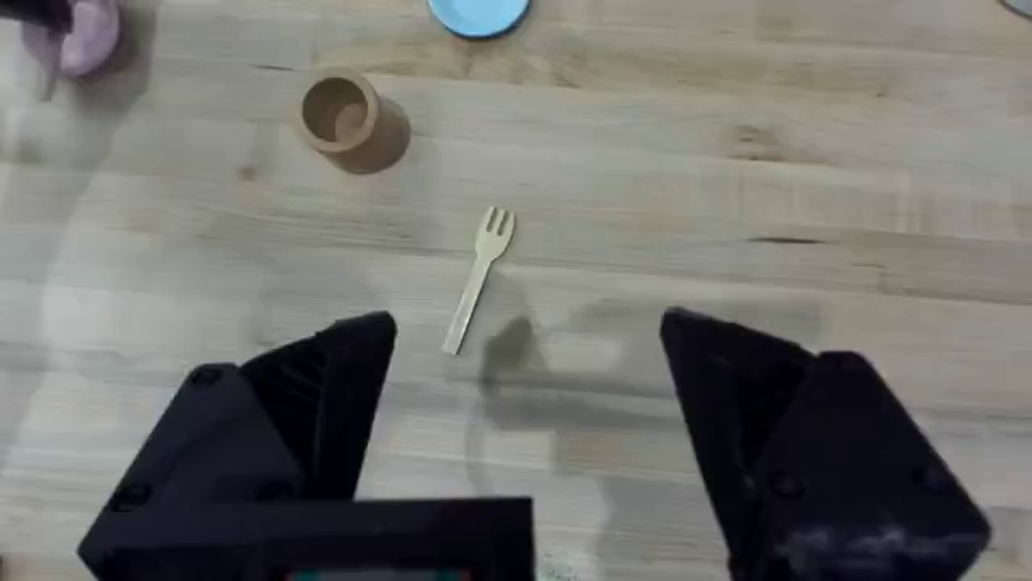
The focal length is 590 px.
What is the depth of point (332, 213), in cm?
44.3
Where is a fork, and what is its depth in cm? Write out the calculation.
Position in the image: (495, 231)
Edge pixels: (444, 351), (504, 210)
Apparent size = sqrt((504 - 444)**2 + (351 - 210)**2) = 153 px
Physical size ~ 11.2 cm
Distance = focal length * physical size / apparent size = 590 * 11.2 / 153 = 43.2 cm
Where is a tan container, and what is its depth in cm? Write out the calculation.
Position in the image: (352, 123)
Edge pixels: (308, 88), (397, 160)
Apparent size = sqrt((397 - 308)**2 + (160 - 88)**2) = 114 px
Physical size ~ 7.7 cm
Distance = focal length * physical size / apparent size = 590 * 7.7 / 114 = 39.9 cm
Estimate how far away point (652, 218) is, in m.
0.433
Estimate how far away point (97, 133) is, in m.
0.456
